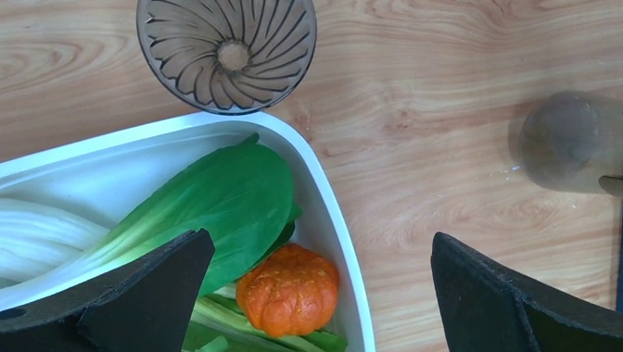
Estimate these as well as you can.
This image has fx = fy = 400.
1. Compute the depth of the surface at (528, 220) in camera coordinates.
about 39.0 cm
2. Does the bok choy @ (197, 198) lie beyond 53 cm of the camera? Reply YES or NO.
NO
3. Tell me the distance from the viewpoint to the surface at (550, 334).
about 7.1 cm
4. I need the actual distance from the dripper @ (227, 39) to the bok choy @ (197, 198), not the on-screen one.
about 13.0 cm
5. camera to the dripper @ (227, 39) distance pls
about 31.6 cm
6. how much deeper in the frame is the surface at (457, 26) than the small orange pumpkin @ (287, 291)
about 7.2 cm
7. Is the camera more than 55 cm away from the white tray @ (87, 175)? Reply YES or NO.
NO
